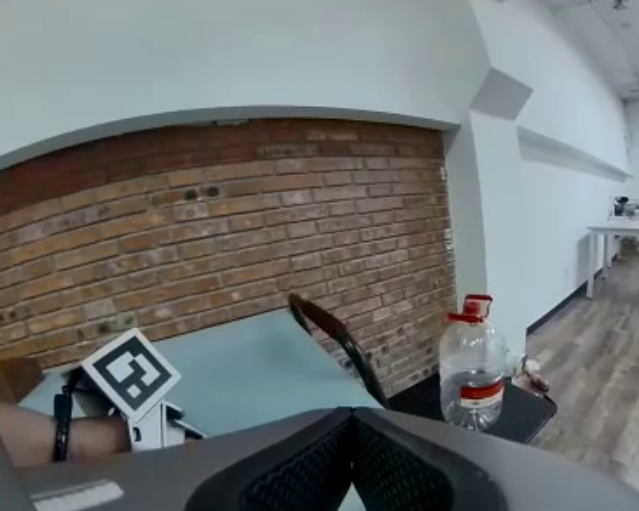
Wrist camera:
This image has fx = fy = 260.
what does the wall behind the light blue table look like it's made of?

it looks like it's made of brick.

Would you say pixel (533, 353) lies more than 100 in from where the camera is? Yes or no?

no

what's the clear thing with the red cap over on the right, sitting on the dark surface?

it's a big clear plastic bottle with some liquid in it.

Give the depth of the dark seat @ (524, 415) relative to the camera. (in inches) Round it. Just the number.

29

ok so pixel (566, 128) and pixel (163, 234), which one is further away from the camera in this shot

pixel (566, 128)

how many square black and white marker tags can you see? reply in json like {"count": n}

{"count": 1}

